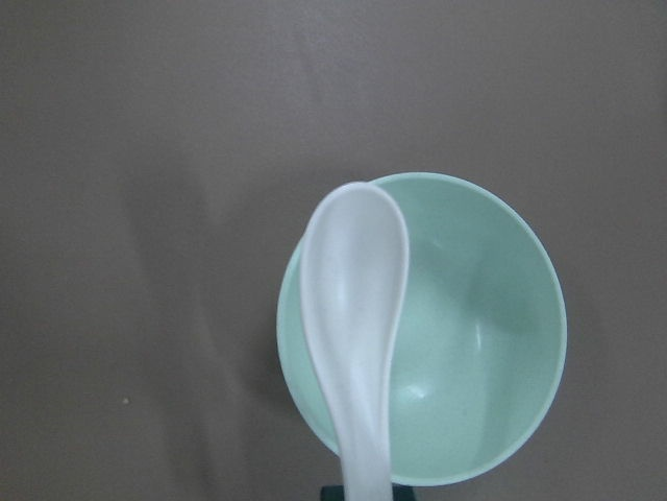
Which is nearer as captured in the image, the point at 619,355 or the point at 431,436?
the point at 431,436

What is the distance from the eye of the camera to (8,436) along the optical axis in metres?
0.217

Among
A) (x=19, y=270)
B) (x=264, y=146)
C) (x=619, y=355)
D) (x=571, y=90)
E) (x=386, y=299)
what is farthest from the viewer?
(x=571, y=90)

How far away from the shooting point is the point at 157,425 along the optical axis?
0.230 metres

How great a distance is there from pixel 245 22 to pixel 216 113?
5.8cm

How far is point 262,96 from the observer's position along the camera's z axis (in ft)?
0.886

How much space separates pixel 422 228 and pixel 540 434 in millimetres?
136

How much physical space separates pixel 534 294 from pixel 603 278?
0.300 ft

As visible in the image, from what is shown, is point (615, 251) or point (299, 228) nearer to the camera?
point (299, 228)

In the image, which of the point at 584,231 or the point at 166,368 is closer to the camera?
the point at 166,368

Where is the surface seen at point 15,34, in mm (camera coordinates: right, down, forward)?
(-164, -112, 247)

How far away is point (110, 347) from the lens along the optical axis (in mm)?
232

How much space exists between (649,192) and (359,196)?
249mm

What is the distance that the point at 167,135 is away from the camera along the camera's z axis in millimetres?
255

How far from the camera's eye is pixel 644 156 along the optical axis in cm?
32.2

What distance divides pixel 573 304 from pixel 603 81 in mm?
155

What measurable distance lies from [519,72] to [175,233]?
0.235 meters

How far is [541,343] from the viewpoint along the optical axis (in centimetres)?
23.4

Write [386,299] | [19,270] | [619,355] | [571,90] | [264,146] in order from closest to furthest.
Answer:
[386,299]
[19,270]
[264,146]
[619,355]
[571,90]

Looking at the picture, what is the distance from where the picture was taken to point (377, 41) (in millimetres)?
292

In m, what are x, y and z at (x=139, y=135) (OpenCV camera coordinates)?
(-0.101, -0.061, 0.252)

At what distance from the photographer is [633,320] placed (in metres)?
0.298

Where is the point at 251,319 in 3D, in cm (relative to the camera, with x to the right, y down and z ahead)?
(-4.2, 3.4, 24.8)
